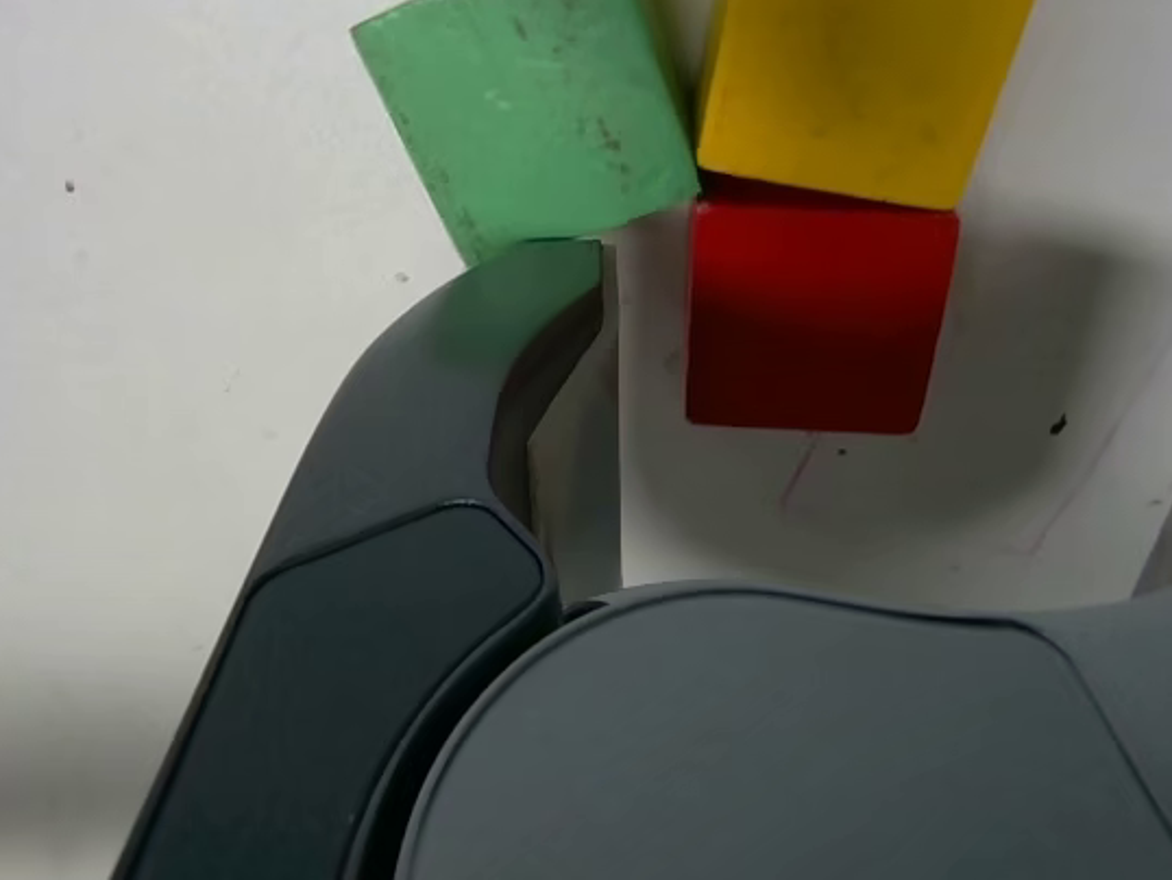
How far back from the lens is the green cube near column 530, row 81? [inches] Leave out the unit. 5
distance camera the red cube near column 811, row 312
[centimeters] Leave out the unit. 14
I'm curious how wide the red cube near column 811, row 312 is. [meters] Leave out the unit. 0.04
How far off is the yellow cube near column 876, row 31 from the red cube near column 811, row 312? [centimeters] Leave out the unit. 4
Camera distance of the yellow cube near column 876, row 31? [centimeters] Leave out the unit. 12
